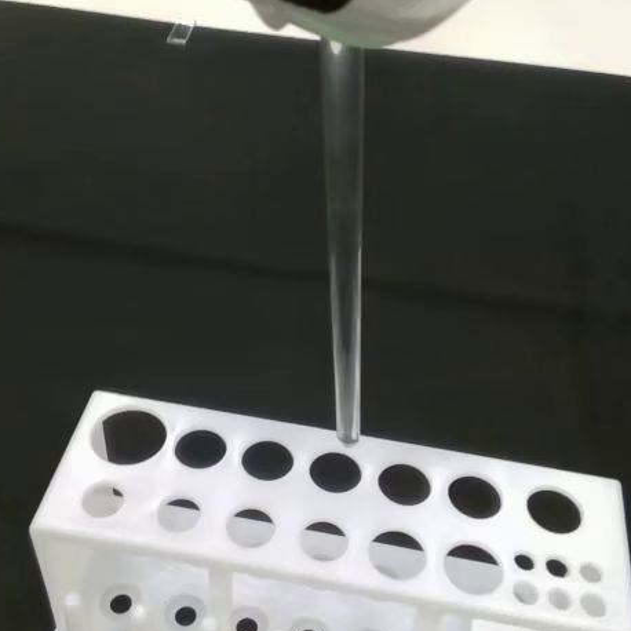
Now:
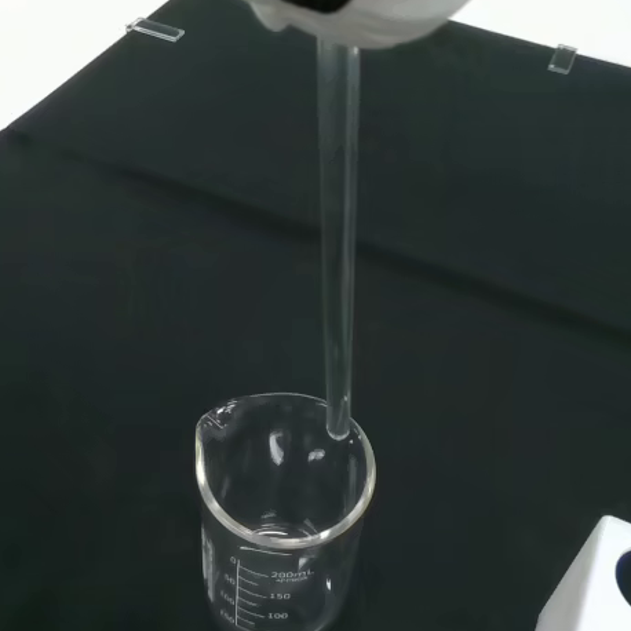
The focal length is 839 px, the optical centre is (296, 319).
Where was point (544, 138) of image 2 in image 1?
[153, 103]
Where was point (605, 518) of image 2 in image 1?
[95, 393]
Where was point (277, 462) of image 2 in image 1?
out of view
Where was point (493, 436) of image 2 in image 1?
[79, 364]
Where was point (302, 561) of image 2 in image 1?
out of view
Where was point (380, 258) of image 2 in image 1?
out of view
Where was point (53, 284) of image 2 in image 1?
out of view
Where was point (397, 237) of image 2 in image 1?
[2, 209]
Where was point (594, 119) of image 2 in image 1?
[201, 80]
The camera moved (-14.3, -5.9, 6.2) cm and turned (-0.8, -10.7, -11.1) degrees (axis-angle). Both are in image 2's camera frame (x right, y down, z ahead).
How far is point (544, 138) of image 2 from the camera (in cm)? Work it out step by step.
In image 1: (153, 103)
Lens distortion: small
With the camera's turn undone = (153, 103) rotated by (0.8, 10.7, 11.1) degrees = (355, 84)
Shift in x = 355 - 544 = -189 px
Pixels from centre = 355 - 296 = 59 px
Depth = (focal length * move right - pixels from centre * move ahead) / shift = (839 * (-14.3) - 59 * 6.2) / (-189) = (-11997.7 - 365.8) / (-189) = -12363.5 / (-189) = 65.4 cm
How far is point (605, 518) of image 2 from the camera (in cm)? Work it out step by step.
In image 1: (95, 393)
Lens distortion: small
With the camera's turn undone = (95, 393) rotated by (0.8, 10.7, 11.1) degrees = (246, 355)
Shift in x = 246 - 605 = -359 px
Pixels from centre = 246 - 296 = -50 px
Depth = (focal length * move right - pixels from centre * move ahead) / shift = (839 * (-14.3) - (-50) * 6.2) / (-359) = (-11997.7 - (-310)) / (-359) = -11687.7 / (-359) = 32.6 cm
